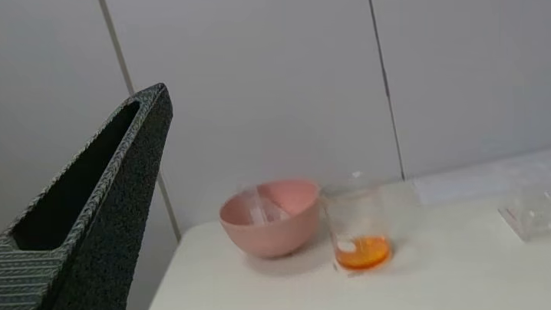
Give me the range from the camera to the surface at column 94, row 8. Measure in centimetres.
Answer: 77.8
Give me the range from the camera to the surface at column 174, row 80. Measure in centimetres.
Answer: 80.8
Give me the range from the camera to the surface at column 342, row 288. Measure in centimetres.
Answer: 60.7
